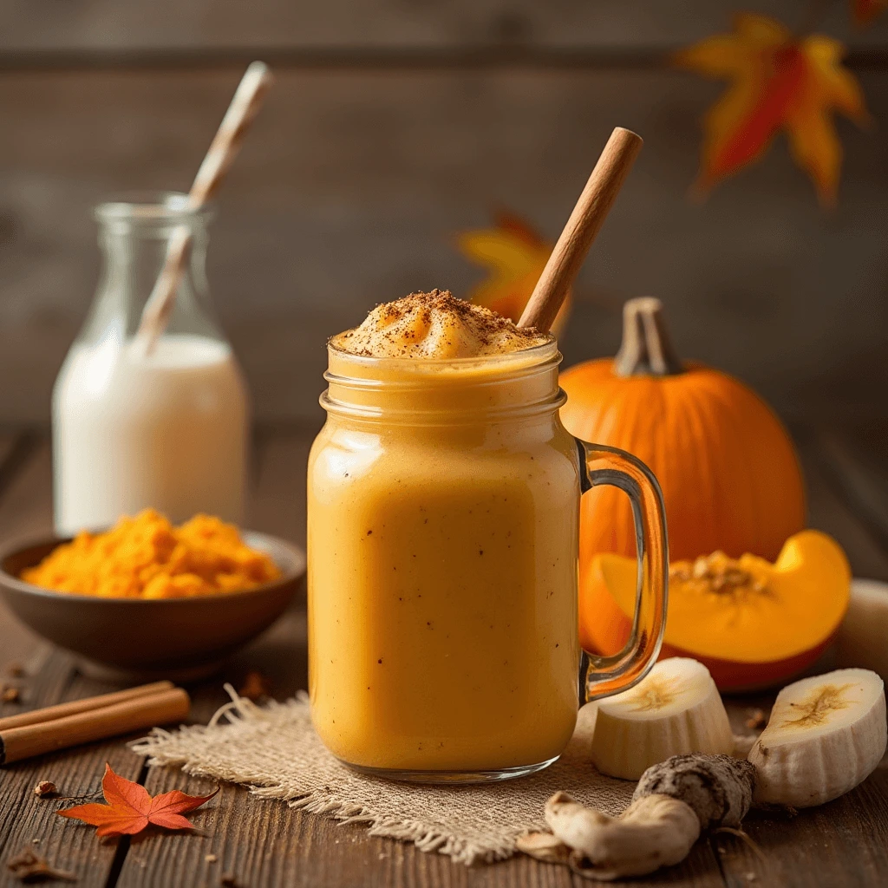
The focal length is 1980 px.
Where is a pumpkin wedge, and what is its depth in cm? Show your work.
Position in the image: (729, 610)
Endpoints: (580, 616), (846, 604)
Apparent size = √((846 - 580)² + (616 - 604)²) = 266 px
True size ≈ 9.3 cm
Depth = focal length × true size / apparent size = 1980 × 9.3 / 266 = 69.2 cm
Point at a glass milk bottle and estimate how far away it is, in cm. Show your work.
Position in the image: (151, 394)
Endpoints: (143, 508), (156, 193)
Apparent size = √((156 - 143)² + (508 - 193)²) = 315 px
True size ≈ 13.5 cm
Depth = focal length × true size / apparent size = 1980 × 13.5 / 315 = 84.9 cm
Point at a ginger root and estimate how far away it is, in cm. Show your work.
Position in the image: (648, 819)
Endpoints: (532, 856), (754, 780)
Apparent size = √((754 - 532)² + (856 - 780)²) = 235 px
True size ≈ 6.8 cm
Depth = focal length × true size / apparent size = 1980 × 6.8 / 235 = 57.3 cm
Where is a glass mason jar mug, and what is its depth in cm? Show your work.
Position in the image: (460, 566)
Endpoints: (457, 361), (465, 780)
Apparent size = √((465 - 457)² + (780 - 361)²) = 419 px
True size ≈ 12.7 cm
Depth = focal length × true size / apparent size = 1980 × 12.7 / 419 = 60.0 cm
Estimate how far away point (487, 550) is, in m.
0.592
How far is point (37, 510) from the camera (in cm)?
97.3
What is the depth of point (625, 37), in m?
1.123
